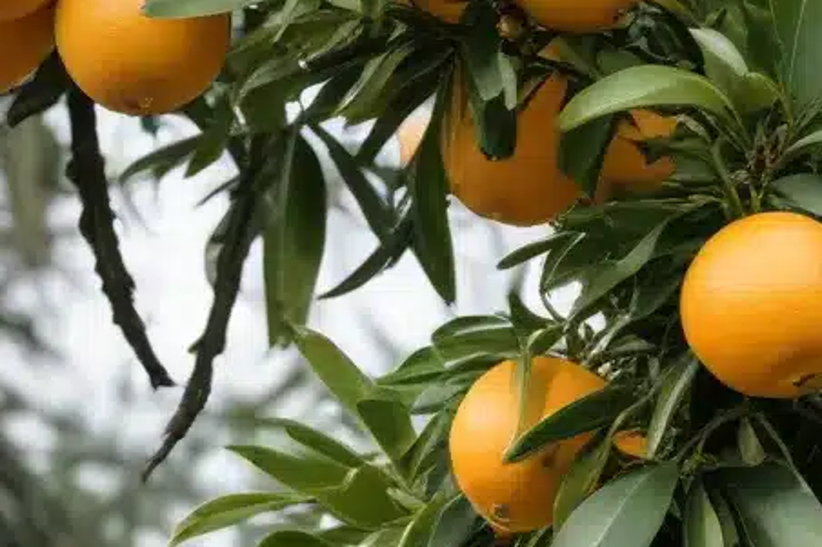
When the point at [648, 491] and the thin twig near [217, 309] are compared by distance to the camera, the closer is the point at [648, 491].
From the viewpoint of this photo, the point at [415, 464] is 1.40 meters away.
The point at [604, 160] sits 1.32 meters from the camera.
